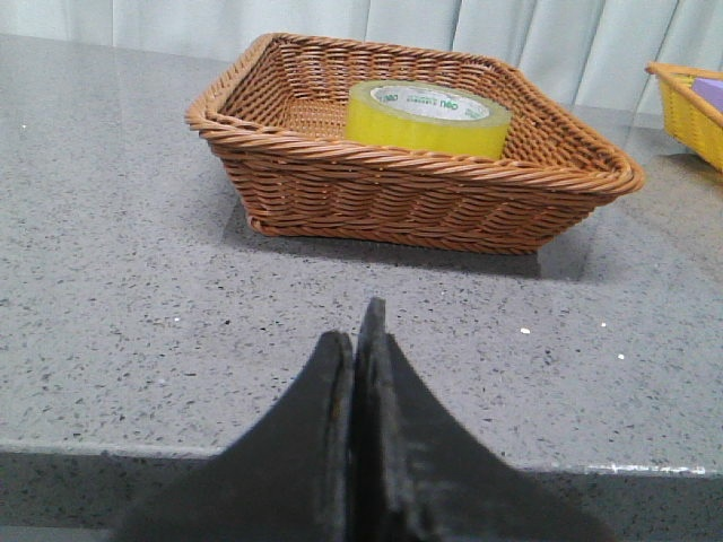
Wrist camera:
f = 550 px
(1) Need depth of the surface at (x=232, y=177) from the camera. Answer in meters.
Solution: 0.287 meters
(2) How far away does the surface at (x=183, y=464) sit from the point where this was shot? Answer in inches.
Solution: 7.1 inches
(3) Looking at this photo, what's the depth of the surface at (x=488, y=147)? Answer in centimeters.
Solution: 34.8 centimeters
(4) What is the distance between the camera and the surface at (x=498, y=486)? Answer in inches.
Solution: 2.6 inches
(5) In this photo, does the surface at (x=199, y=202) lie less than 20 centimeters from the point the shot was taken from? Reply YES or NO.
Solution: NO
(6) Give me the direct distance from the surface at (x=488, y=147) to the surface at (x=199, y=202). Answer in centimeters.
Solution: 18.3 centimeters
